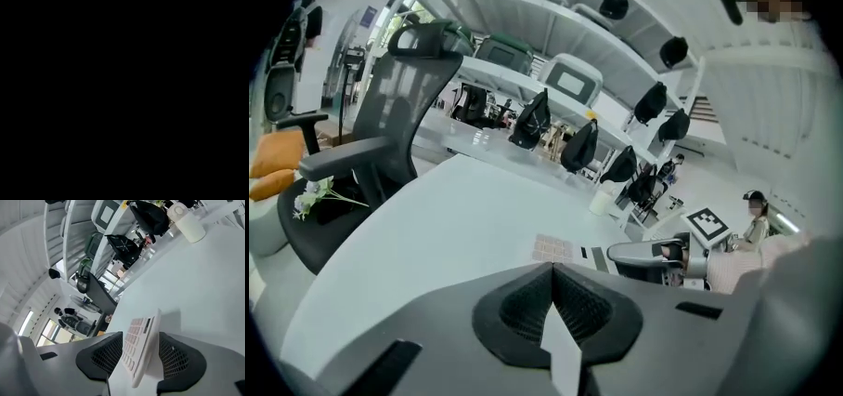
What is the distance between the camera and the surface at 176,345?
The camera is 0.06 m from the surface at 176,345.
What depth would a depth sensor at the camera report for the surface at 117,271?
It's 2.87 m away.
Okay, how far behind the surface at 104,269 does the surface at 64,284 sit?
Around 2.49 m deeper.
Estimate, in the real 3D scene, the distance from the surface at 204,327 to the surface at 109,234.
Approximately 0.66 m.
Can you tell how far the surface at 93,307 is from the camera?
Somewhere near 2.02 m.
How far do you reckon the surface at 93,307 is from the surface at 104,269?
Just about 1.04 m.
